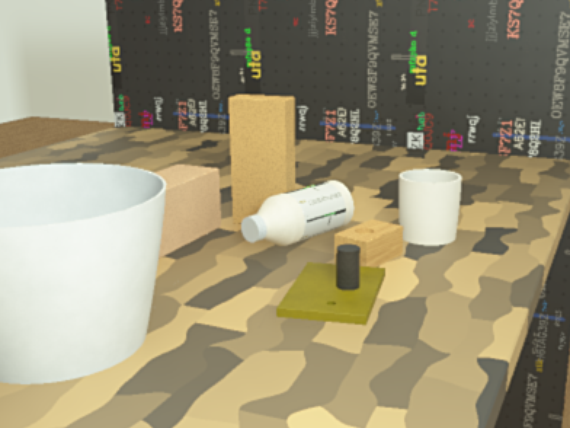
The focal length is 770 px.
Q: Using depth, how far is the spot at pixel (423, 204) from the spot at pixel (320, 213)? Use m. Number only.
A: 0.123
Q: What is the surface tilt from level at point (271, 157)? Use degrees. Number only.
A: 90
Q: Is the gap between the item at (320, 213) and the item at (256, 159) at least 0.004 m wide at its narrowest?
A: Yes.
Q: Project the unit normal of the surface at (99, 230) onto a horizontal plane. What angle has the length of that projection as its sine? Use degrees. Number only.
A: 83
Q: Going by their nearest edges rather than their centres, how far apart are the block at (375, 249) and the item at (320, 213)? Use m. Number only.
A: 0.054
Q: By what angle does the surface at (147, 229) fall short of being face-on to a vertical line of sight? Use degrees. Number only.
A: 81
